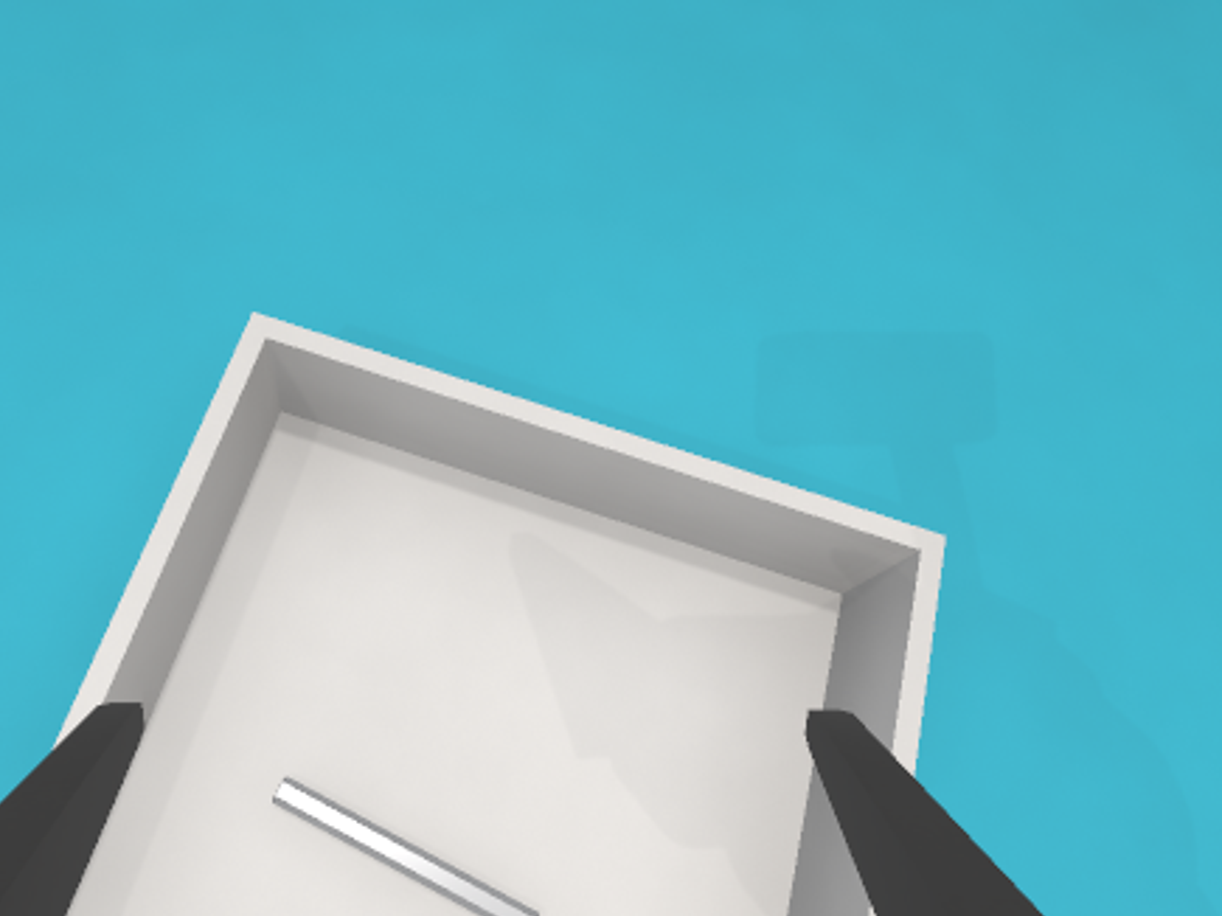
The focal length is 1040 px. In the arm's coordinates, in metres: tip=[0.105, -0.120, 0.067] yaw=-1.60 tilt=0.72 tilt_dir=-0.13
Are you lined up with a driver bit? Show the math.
Driver bit: at (405, 858)
Spot straight below the gripper: (420, 791)
Error right in the picture ≈ -0.004 m
Error up in the picture ≈ -0.015 m
Picture right, in the arm's axes = (cos(yaw), sin(yaw)) = (cos(-1.60), sin(-1.60)) = (-0.029, -1.000)
Picture up, in the arm's axes = (-sin(yaw), cos(yaw)) = (1.000, -0.029)
Move = error right * picture right + error up * picture up = -0.004 * (-0.029, -1.000) + (-0.015) * (1.000, -0.029) = (-0.015, 0.004) m
Target = tip + move = (0.105, -0.120) + (-0.015, 0.004) = (0.090, -0.116) m
Length of the move = sqrt((-0.015)^2 + 0.004^2) = 0.016 m
Lined up (within 0.02 m)? 0.016 < 0.02, so yes
